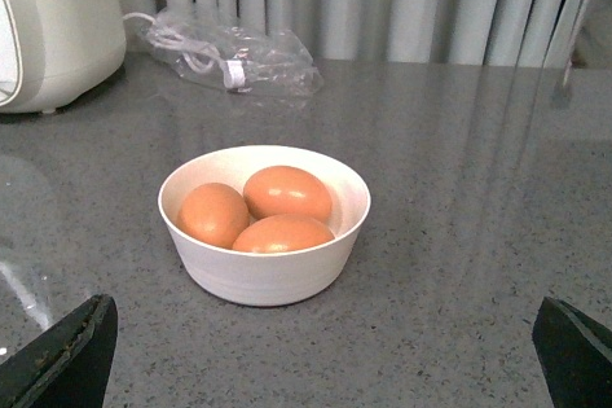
Need depth of the white bowl at (269, 280) from the camera. Measure in metres. Answer in a sentence. -> It's about 0.26 m away.
Give me the side offset to the white bowl at (269, 280), measured from the fingertips. Measure in metres. Tell me briefly. -> Probably 0.01 m left.
